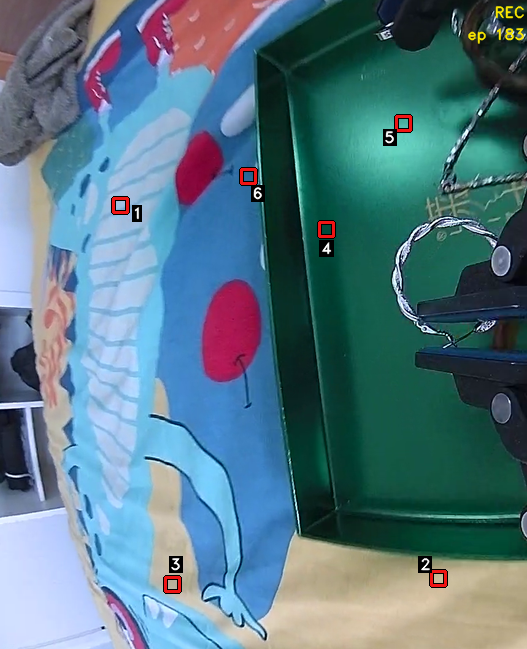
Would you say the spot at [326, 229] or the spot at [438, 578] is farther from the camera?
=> That would be the spot at [326, 229].
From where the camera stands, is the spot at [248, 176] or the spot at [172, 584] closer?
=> Closer: the spot at [248, 176]
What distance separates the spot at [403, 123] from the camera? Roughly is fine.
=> The camera is 0.17 metres from the spot at [403, 123].
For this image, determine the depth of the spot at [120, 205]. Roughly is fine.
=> 0.40 metres or so.
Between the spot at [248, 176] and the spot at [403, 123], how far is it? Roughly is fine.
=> Roughly 0.11 metres.
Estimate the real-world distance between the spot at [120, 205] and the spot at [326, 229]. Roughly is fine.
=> Estimated: 0.30 metres.
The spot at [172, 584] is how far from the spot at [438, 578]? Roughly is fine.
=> ~0.31 metres
